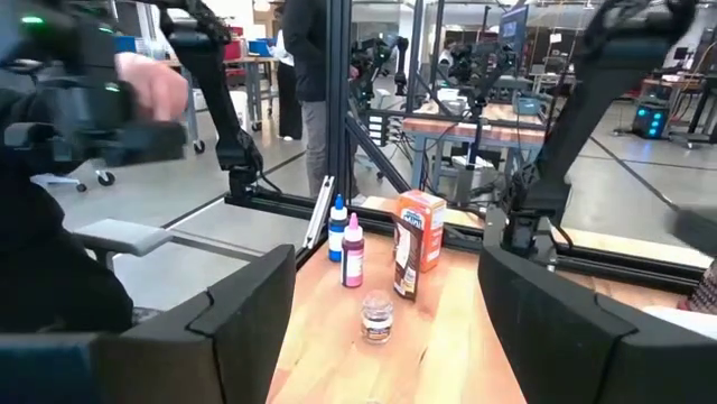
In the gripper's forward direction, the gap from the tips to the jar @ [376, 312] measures 28 centimeters.
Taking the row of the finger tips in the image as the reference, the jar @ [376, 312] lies below it.
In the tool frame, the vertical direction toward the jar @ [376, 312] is down.
